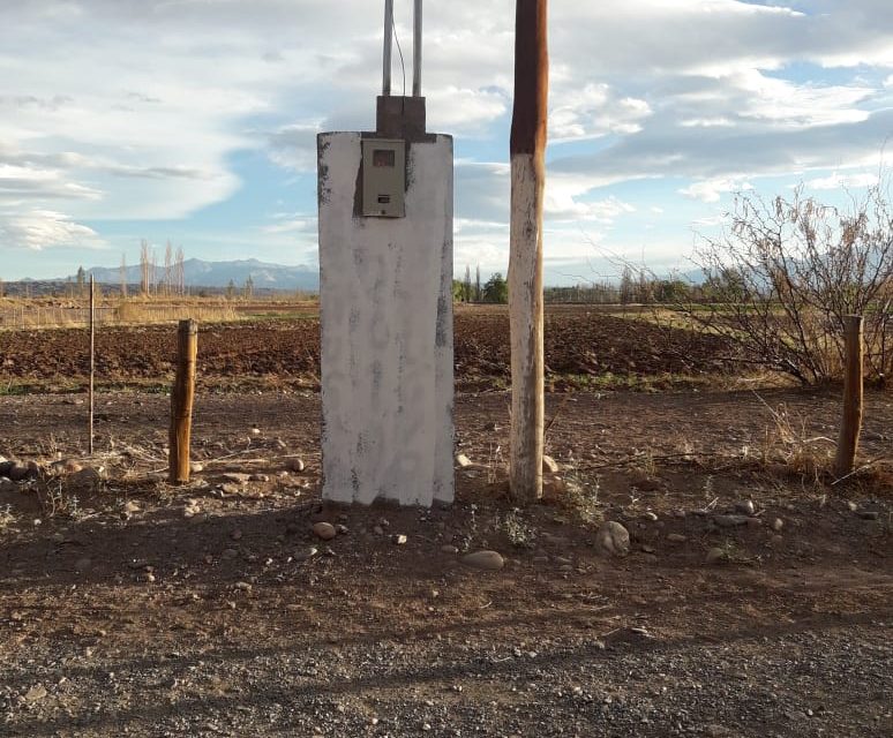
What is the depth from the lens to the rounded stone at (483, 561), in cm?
509.0
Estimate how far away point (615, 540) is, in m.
5.402
